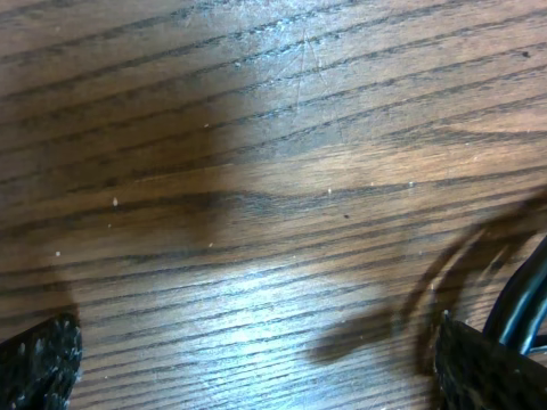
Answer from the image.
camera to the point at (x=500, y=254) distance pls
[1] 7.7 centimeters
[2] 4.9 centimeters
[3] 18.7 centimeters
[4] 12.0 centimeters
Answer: [4]
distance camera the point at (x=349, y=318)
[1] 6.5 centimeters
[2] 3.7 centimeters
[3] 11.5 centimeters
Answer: [3]
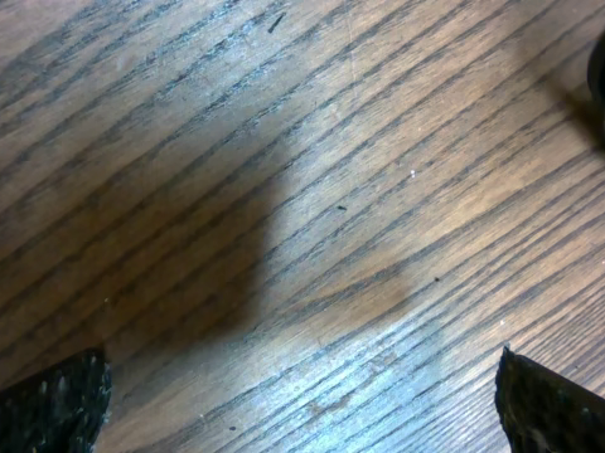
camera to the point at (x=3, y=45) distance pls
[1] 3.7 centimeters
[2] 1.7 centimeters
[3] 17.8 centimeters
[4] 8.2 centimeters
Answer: [4]
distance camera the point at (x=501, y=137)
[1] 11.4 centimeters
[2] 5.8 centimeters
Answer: [1]
